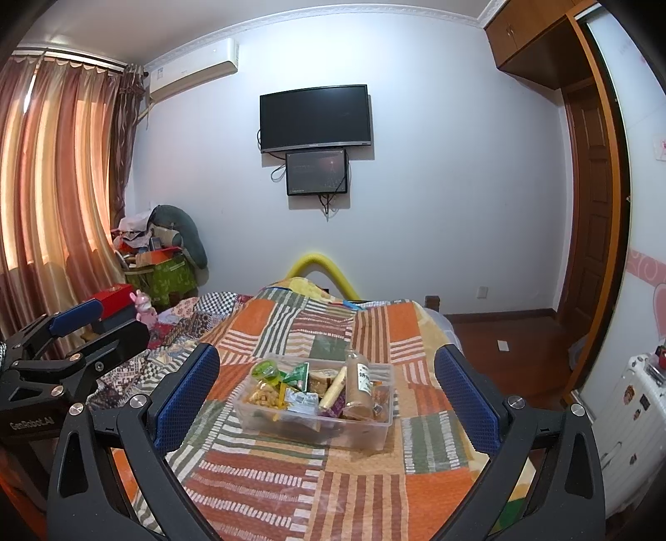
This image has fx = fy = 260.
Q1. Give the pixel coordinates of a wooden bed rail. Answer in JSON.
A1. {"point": null}

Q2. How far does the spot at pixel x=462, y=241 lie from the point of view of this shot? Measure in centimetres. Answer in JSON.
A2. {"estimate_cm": 161.6}

